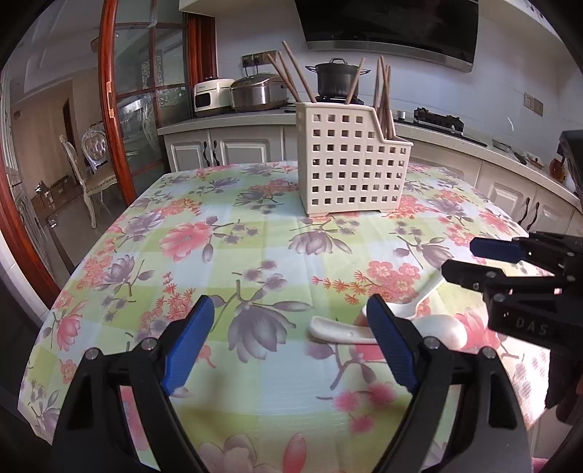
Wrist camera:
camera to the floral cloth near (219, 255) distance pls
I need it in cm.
About 24.4 centimeters
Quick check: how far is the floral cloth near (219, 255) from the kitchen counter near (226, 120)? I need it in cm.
About 81.4 centimeters
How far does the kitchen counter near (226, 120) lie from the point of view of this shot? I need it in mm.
About 836 millimeters
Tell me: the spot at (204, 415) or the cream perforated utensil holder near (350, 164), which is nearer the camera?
The spot at (204, 415)
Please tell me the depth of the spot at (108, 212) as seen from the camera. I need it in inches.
About 80.8 inches
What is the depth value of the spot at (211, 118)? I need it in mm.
About 940 millimeters
